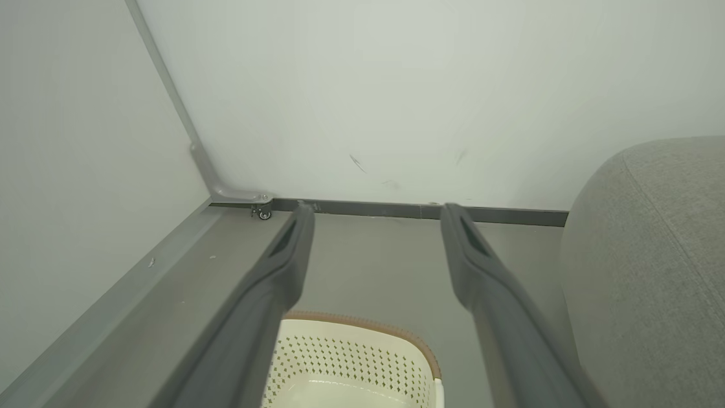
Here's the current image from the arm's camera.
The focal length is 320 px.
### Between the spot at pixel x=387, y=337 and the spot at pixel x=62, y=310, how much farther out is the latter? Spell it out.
sixteen centimetres

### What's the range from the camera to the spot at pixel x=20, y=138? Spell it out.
fifty-seven centimetres

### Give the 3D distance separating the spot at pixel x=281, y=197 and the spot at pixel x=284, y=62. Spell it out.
forty-two centimetres

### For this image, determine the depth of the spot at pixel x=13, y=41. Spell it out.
fifty-five centimetres

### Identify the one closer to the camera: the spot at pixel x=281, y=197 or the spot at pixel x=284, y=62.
the spot at pixel x=284, y=62

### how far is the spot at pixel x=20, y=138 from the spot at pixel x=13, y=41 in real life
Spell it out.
eighteen centimetres

